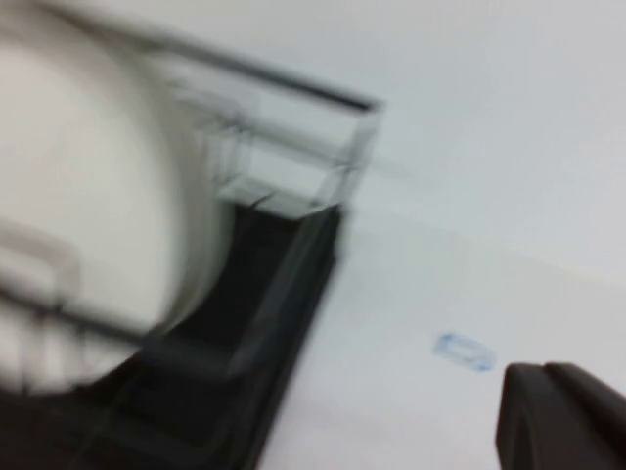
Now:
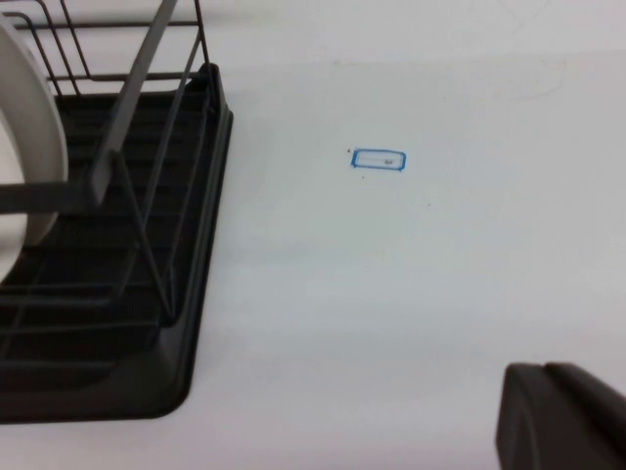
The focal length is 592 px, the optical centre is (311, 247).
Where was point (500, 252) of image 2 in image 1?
out of view
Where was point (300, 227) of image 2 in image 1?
[374, 398]
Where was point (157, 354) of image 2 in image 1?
out of view
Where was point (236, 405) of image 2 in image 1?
out of view
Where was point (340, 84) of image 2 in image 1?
[447, 259]
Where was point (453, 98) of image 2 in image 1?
[551, 314]
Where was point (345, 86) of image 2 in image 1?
[451, 263]
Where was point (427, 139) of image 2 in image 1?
[517, 349]
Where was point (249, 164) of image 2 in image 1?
[343, 311]
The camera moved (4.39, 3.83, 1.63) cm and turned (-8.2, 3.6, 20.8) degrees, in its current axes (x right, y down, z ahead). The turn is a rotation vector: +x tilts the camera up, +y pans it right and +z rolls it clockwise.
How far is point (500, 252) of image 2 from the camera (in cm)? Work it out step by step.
Same point in image 1: out of view, so can't triangulate
Depth ≈ 34.9 cm
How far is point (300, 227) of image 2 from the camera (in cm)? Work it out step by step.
Same point in image 1: (374, 398)
Lens distortion: small
Corrected for the turn = (374, 398) rotated by (8.2, -3.6, -20.8) degrees = (369, 287)
Parallax in x = 369 - 300 = 69 px
Pixels from centre = 369 - 311 = 58 px
Depth = (focal length × move right - pixels from centre × move ahead) / parallax = (592 × 4.39 - 58 × 1.63) / 69 = (2598.88 - 94.54) / 69 = 2504.34 / 69 = 36.3 cm
